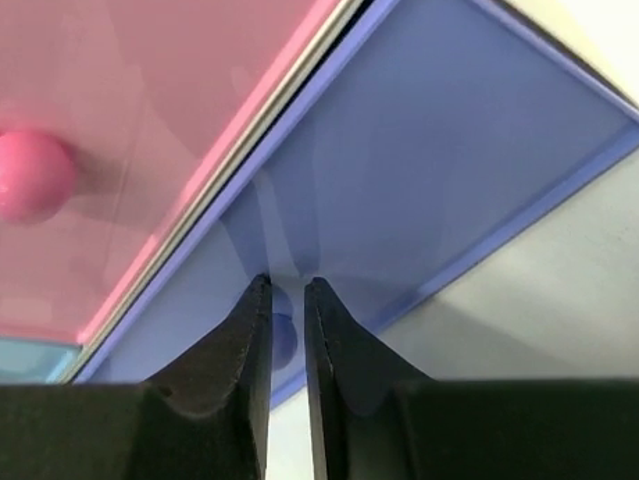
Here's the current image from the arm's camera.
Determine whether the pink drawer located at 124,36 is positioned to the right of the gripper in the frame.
no

